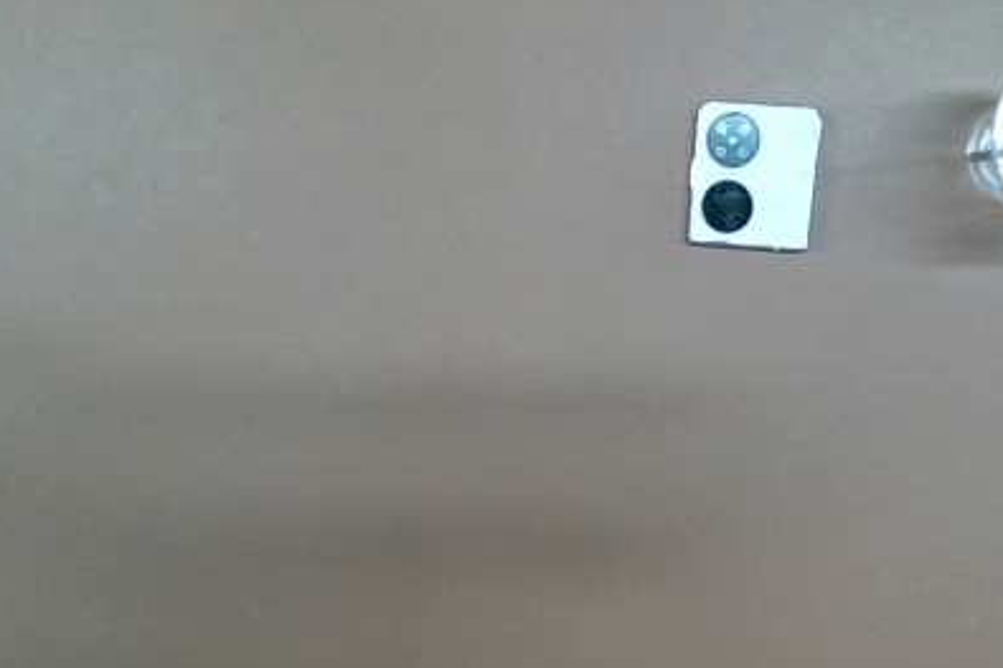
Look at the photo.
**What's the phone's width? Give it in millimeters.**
about 77 millimetres

